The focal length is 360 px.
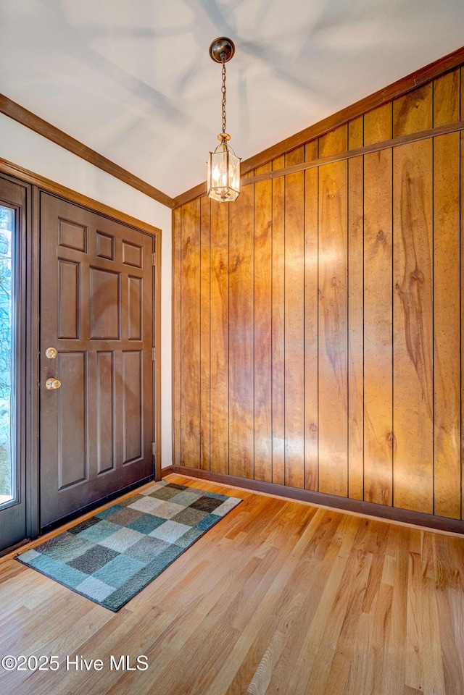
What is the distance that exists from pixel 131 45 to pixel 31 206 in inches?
40.8

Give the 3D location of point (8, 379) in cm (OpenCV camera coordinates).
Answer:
(-131, 19, 208)

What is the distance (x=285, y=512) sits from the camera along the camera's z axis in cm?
257

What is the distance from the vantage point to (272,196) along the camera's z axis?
283 cm

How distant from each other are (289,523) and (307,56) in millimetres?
2918

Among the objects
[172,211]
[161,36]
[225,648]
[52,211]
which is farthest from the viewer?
[172,211]

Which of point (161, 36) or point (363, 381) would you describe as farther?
point (363, 381)

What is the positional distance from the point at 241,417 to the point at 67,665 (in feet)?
6.20

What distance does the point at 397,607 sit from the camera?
163cm

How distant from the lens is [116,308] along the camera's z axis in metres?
2.74

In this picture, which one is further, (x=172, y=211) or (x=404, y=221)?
(x=172, y=211)

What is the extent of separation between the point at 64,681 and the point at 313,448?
1918 mm

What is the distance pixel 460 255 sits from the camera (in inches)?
87.7

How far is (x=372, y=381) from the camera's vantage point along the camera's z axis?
8.14 feet

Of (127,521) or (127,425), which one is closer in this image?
(127,521)

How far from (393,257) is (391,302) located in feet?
1.00

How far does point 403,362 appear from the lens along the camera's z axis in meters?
2.38

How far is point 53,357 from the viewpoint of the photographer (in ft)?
7.43

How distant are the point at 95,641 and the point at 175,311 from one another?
242 centimetres

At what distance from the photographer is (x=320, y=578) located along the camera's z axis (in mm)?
1832

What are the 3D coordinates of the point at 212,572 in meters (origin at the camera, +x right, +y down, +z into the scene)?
(-0.11, 1.19, 1.88)

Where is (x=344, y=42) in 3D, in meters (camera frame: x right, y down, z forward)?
(0.63, -1.73, 2.01)

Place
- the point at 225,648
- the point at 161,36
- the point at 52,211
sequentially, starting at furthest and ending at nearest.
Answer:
the point at 52,211
the point at 161,36
the point at 225,648
